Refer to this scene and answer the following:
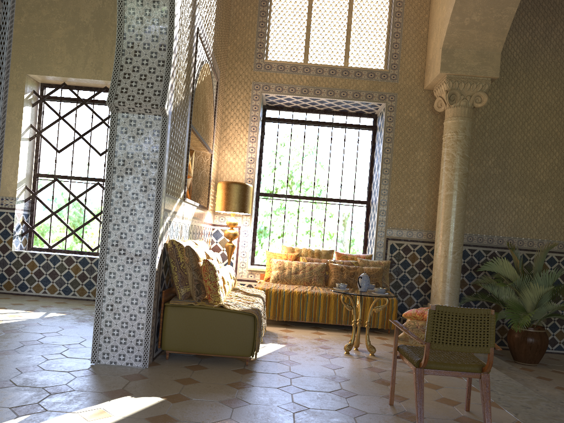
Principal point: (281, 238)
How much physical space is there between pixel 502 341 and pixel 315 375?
6.57 metres

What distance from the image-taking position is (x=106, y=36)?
11.0 m

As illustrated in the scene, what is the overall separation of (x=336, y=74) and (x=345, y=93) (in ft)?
1.59

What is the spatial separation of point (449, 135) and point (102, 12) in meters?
8.14

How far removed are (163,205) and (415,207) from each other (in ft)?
21.6

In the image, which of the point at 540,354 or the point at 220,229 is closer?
the point at 540,354

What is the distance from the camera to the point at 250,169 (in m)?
11.0

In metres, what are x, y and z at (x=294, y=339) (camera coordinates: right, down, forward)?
(0.23, 1.75, 8.49)

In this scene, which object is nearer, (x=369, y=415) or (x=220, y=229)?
(x=369, y=415)

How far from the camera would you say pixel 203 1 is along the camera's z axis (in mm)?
7797

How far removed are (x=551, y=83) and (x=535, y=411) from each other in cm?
842

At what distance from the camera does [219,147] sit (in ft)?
35.9

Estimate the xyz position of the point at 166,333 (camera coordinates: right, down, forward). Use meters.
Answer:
(-1.51, 1.23, 6.35)

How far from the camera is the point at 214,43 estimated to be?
30.0ft

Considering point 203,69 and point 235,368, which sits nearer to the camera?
point 235,368

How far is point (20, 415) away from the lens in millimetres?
4247

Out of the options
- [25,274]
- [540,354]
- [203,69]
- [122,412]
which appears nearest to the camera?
[122,412]

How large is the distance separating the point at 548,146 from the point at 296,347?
766cm

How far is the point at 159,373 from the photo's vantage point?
5.80 meters

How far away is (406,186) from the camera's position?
1101 cm

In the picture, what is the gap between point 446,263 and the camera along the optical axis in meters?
10.1

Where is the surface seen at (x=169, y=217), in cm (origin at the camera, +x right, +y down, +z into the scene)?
(-153, -28, 661)

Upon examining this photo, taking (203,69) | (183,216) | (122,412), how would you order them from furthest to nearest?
(203,69), (183,216), (122,412)
